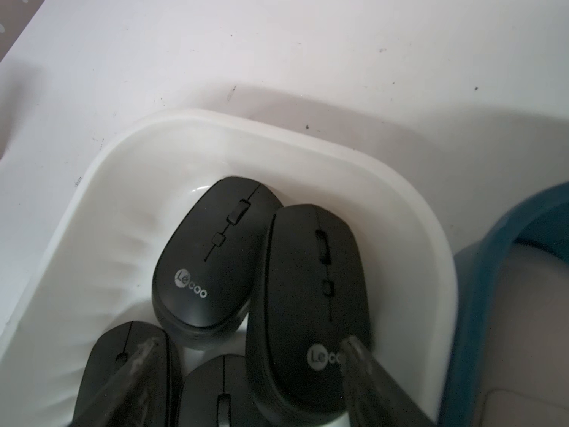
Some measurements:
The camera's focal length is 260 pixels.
[request] Tell me how far into the scene the spot at <127, 423> sits, measured from the camera. Reply in plain English.
[reply] Close to 6.7cm.
[request] What depth would a depth sensor at the camera report for the spot at <190, 162>? Reply in plain English.
[reply] About 14.8cm.
[request] The spot at <211, 130> and the spot at <95, 5>: which of them is farther from the lens? Reply in plain English.
[reply] The spot at <95, 5>.
[request] Compute the norm of the vector from the spot at <127, 423> to the spot at <190, 162>. Reply in plain English.
[reply] It's about 11.7cm.
[request] Tell me which of the spot at <452, 112> and the spot at <33, 405> is more distant from the lens. Reply in plain English.
[reply] The spot at <452, 112>, it's more distant.
[request] What's the distance between the spot at <452, 112> and the spot at <95, 5>? Reply in plain English.
[reply] They're about 36.6cm apart.
[request] From where this photo was taken, how far away is the spot at <381, 406>? Reply in plain English.
[reply] I'd estimate 7.0cm.
[request] Estimate how far the spot at <381, 406> lies from the spot at <211, 130> in the physical scene. Reply in plain English.
[reply] Best guess: 12.0cm.
